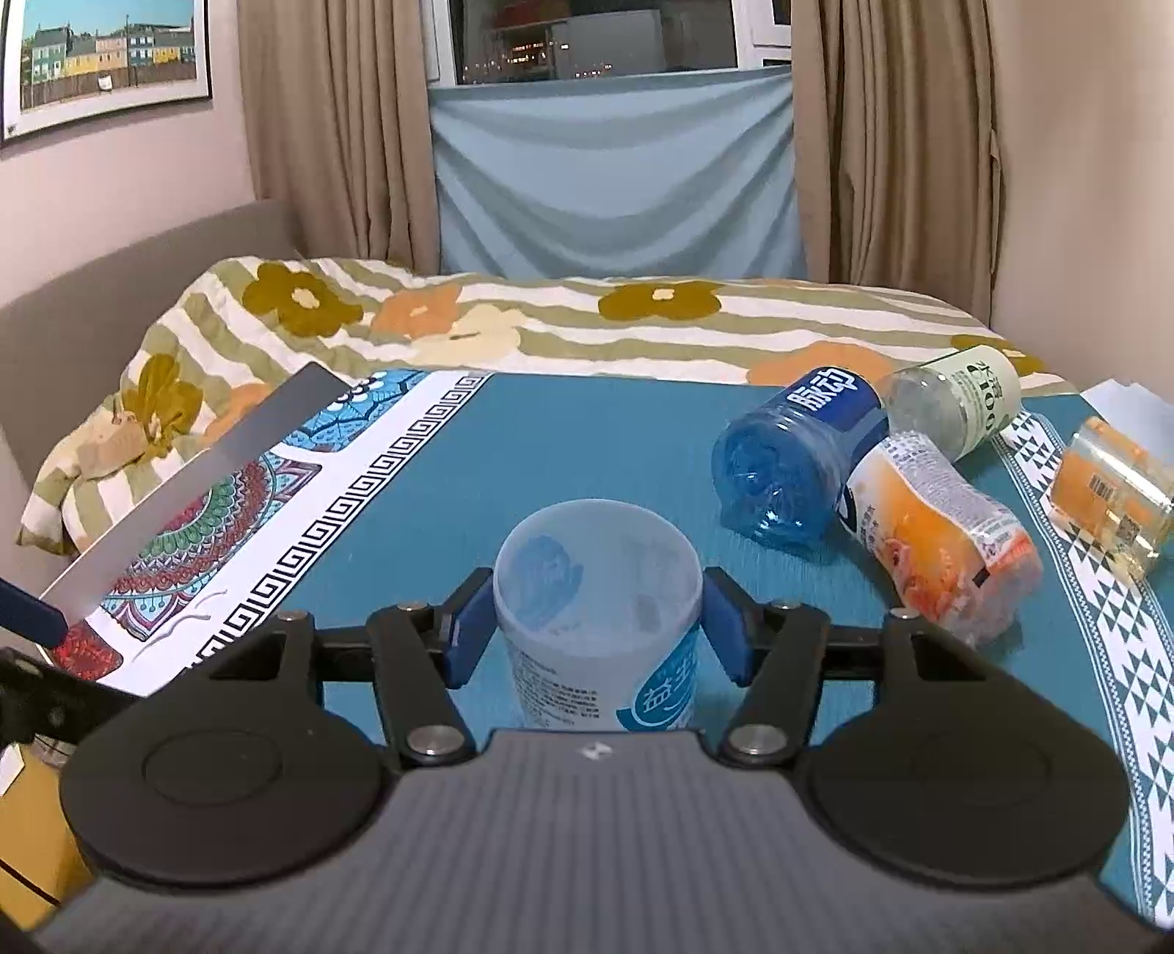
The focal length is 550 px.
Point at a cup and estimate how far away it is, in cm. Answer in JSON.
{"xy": [596, 584], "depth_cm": 13.8}
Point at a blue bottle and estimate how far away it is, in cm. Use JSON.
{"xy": [784, 461], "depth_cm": 22.5}
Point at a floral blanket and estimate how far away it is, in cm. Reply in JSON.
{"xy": [250, 319], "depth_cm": 102.2}
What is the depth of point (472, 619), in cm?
10.8
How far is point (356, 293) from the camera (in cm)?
131.5
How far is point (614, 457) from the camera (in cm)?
33.0
